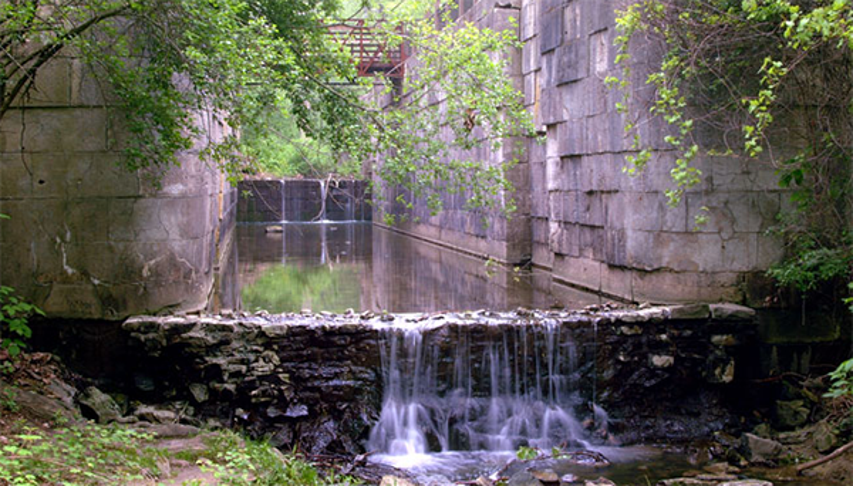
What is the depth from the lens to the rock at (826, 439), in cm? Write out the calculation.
Edges: (824, 421), (824, 453)
Physical size parallel to the image plane: about 28.2 cm
Size in pixels = 453 - 421 = 32 px
Focal length: about 730 px
Distance from the camera = focal length * physical size / size in pixels = 730 * 28.2 / 32 = 643.3 cm
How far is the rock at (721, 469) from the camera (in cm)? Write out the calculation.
Edges: (702, 468), (739, 468)
Physical size parallel to the image plane: about 31.1 cm
Size in pixels = 739 - 702 = 37 px
Distance from the camera = focal length * physical size / size in pixels = 730 * 31.1 / 37 = 613.6 cm
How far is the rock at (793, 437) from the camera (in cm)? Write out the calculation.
Edges: (776, 439), (810, 433)
Physical size parallel to the image plane: about 33.1 cm
Size in pixels = sqrt((810 - 776)^2 + (439 - 433)^2) = 35 px
Distance from the camera = focal length * physical size / size in pixels = 730 * 33.1 / 35 = 690.4 cm
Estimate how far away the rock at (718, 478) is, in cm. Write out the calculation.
Edges: (694, 477), (737, 479)
Physical size parallel to the image plane: about 34.8 cm
Size in pixels = sqrt((737 - 694)^2 + (479 - 477)^2) = 43 px
Distance from the camera = focal length * physical size / size in pixels = 730 * 34.8 / 43 = 590.8 cm
